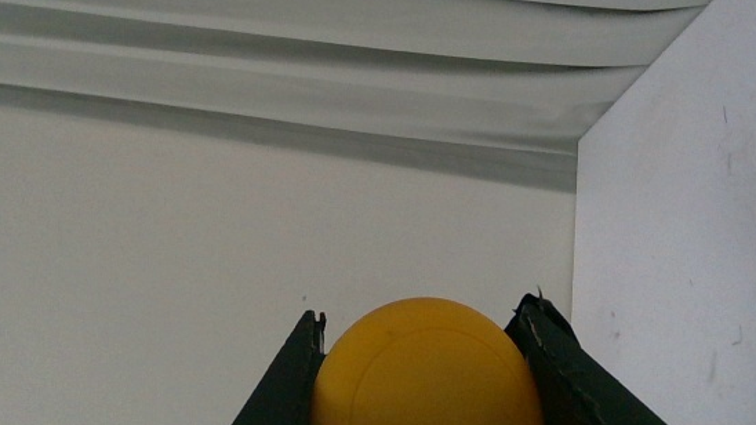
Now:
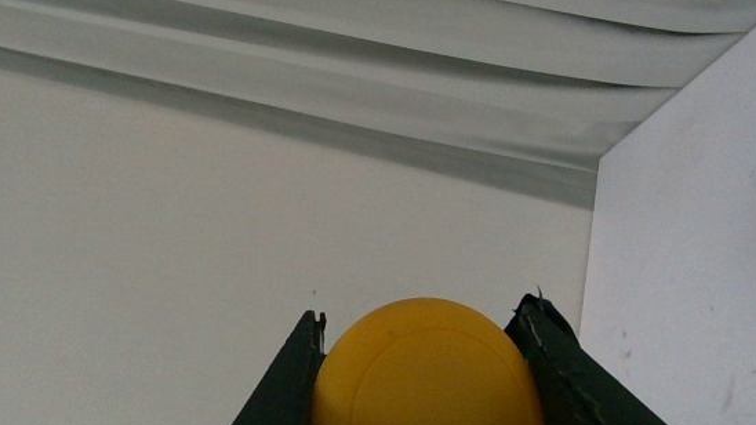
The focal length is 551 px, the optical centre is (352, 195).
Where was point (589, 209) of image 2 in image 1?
[572, 192]
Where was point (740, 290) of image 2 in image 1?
[717, 263]
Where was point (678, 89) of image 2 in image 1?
[645, 66]
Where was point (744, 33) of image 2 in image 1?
[703, 6]
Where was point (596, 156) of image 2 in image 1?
[574, 139]
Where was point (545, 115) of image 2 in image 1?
[519, 103]
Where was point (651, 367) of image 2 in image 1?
[640, 346]
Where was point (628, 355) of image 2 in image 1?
[617, 335]
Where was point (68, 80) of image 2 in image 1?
[44, 106]
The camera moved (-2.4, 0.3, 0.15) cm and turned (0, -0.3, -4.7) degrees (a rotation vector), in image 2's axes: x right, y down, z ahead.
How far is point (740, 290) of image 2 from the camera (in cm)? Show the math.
Match in image 1: (717, 263)
Lens distortion: small
Corrected for the turn = (717, 263) rotated by (0, 0.3, 4.7) degrees = (714, 293)
Shift in x = 714 - 740 = -26 px
Pixels from centre = 714 - 352 = 362 px
Depth = (focal length × move right - pixels from centre × move ahead) / shift = (551 × (-2.4) - 362 × 0.15) / (-26) = (-1322.4 - 54.3) / (-26) = -1376.7 / (-26) = 53.0 cm
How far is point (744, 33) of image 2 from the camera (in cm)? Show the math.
Match in image 1: (703, 6)
Lens distortion: small
Corrected for the turn = (703, 6) rotated by (0, 0.3, 4.7) degrees = (721, 35)
Shift in x = 721 - 744 = -23 px
Pixels from centre = 721 - 352 = 369 px
Depth = (focal length × move right - pixels from centre × move ahead) / shift = (551 × (-2.4) - 369 × 0.15) / (-23) = (-1322.4 - 55.35) / (-23) = -1377.75 / (-23) = 59.9 cm
